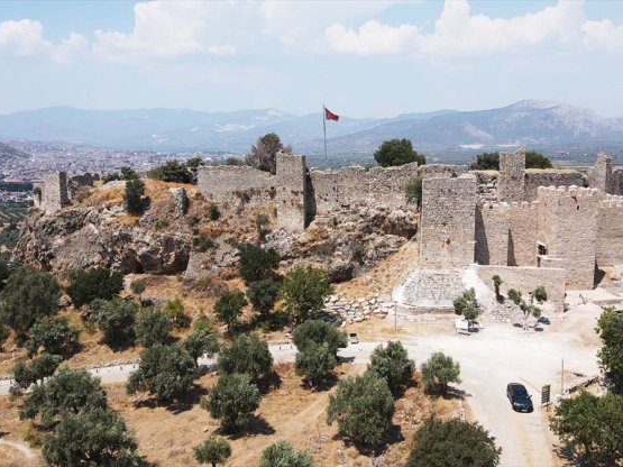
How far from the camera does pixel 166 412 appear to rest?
31.2m

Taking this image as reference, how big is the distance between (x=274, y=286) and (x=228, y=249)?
8441mm

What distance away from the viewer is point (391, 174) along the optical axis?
43709 mm

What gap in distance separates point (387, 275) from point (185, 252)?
1714 cm

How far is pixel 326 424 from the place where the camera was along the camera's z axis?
89.9 feet

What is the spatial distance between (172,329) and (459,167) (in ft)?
80.7

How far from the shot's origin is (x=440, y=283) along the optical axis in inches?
1482

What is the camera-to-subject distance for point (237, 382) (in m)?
28.2

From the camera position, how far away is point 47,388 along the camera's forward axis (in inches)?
1221

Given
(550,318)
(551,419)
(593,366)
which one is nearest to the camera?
(551,419)

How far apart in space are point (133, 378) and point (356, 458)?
14190 millimetres

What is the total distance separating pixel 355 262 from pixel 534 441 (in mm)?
22341

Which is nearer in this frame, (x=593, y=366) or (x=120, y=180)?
(x=593, y=366)

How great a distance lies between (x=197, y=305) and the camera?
42955 millimetres

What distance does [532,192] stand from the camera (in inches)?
1612

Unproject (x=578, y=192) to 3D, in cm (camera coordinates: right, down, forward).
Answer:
(1756, -269, 3583)

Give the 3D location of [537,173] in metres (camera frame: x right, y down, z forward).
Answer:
(16.96, -4.51, 41.11)

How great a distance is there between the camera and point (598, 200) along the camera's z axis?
119ft

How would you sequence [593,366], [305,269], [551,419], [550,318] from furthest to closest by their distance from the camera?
[305,269]
[550,318]
[593,366]
[551,419]

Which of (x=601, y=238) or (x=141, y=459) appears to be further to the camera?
(x=601, y=238)

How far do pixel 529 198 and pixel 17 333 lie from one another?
133 feet

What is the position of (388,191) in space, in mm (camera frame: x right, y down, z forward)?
(6168, -3342, 44029)
